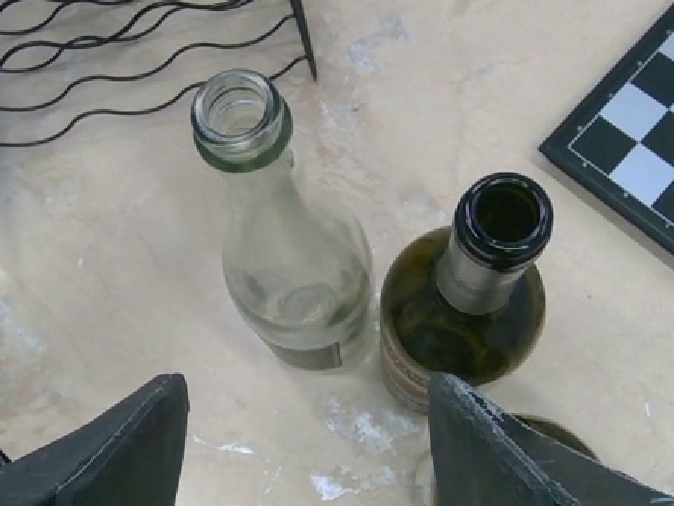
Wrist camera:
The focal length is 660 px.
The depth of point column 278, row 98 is 20.7 cm.
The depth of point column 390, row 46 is 55.8 cm.
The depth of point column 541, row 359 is 46.8 cm.
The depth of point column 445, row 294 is 25.6 cm.
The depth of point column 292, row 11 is 57.5 cm.
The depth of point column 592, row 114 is 50.4 cm.
